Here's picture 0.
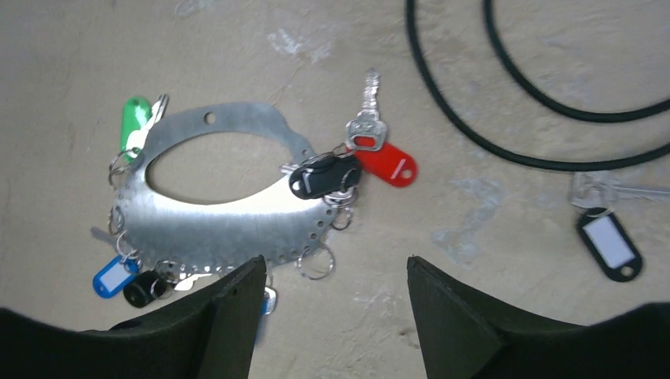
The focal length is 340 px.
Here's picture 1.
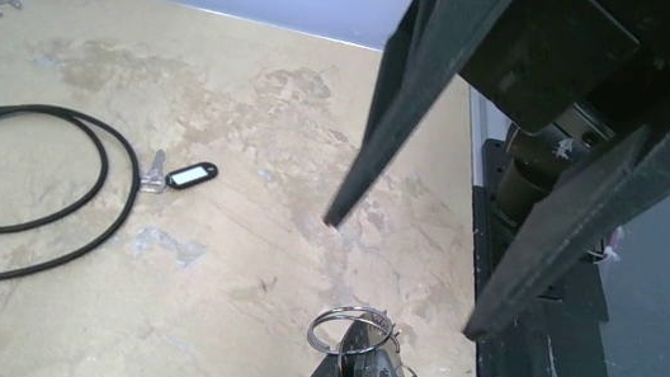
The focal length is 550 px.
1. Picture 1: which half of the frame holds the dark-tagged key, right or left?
Left
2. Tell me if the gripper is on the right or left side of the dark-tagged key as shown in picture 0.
Left
